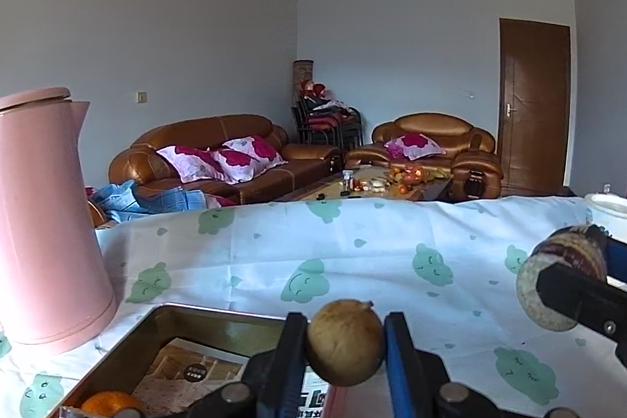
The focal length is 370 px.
[request] Tell me the distance from the viewpoint to the small round tan fruit near <343, 339>. I need it in cm.
[reply] 10 cm, roughly.
[request] Width across the small round tan fruit near <343, 339>, please. I need it in cm.
[reply] I'd put it at 2 cm.
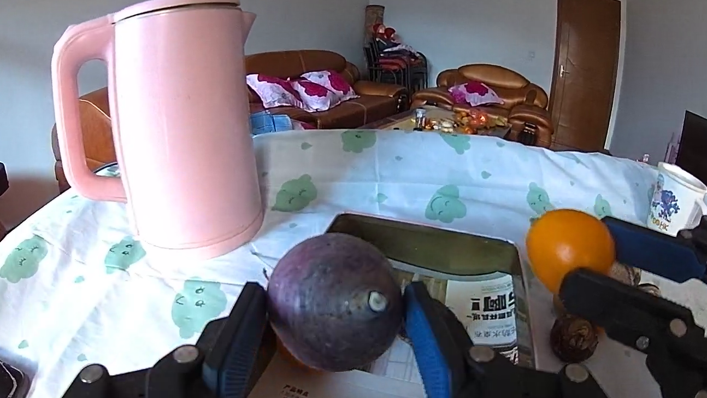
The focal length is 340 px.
[request] Tell me the distance from the viewpoint to the dark fruit near <336, 308>. I need it in cm.
[reply] 10 cm, roughly.
[request] Width across the dark fruit near <336, 308>, please. I need it in cm.
[reply] I'd put it at 4 cm.
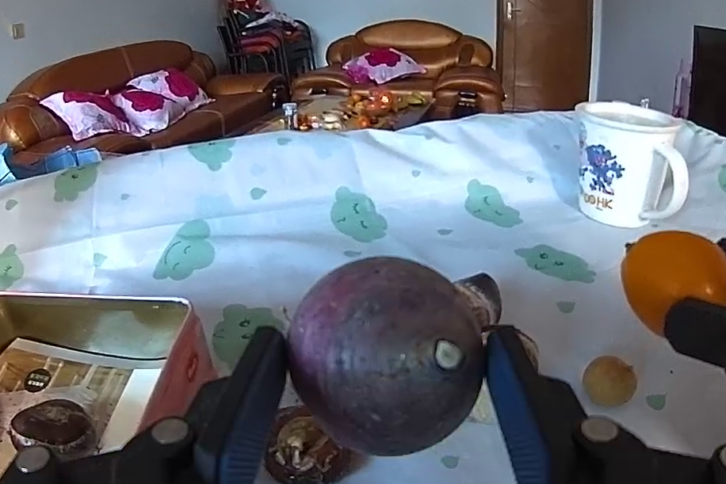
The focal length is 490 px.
[request] Tell me the distance from the viewpoint to the dark round fruit near <387, 360>. I need it in cm.
[reply] 10 cm, roughly.
[request] Width across the dark round fruit near <387, 360>, please. I need it in cm.
[reply] I'd put it at 4 cm.
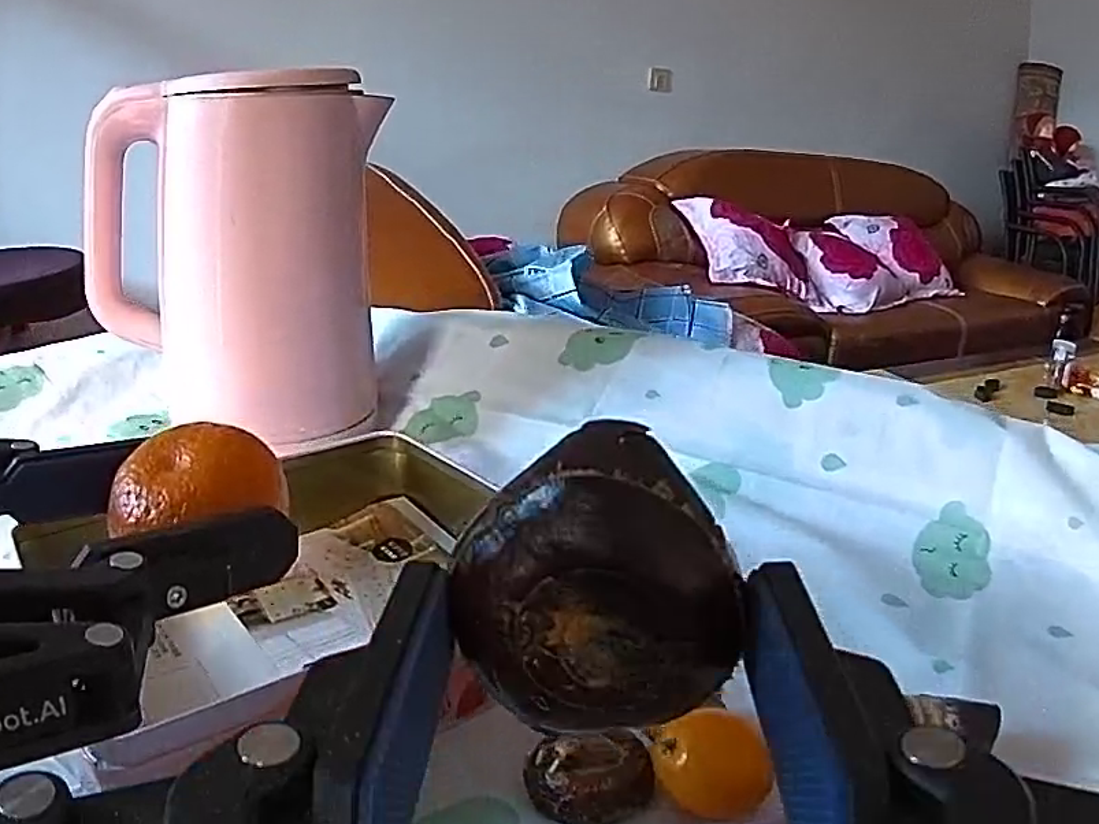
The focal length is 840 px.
[request] Tell me the distance from the viewpoint to the large orange near <190, 471>. I need it in cm.
[reply] 18 cm, roughly.
[request] Width across the dark brown wrinkled fruit near <594, 600>, please. I need it in cm.
[reply] I'd put it at 4 cm.
